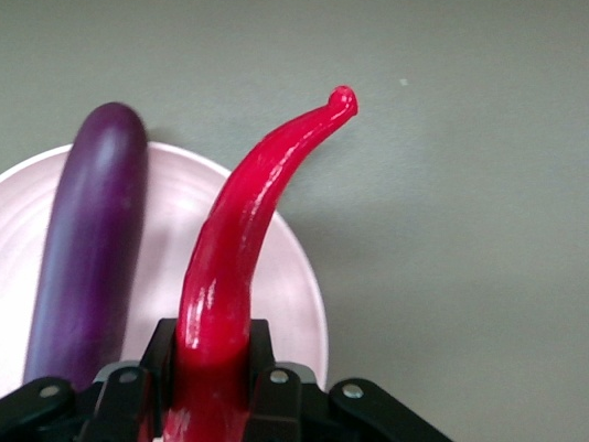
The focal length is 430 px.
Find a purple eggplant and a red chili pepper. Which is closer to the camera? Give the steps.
Purple eggplant: at (95, 232), depth: about 17.7 cm
Red chili pepper: at (210, 389), depth: about 12.4 cm
Depths: 12.4 < 17.7
Closer: red chili pepper
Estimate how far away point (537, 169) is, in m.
0.230
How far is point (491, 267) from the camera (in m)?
0.227
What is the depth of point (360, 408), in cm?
10.2
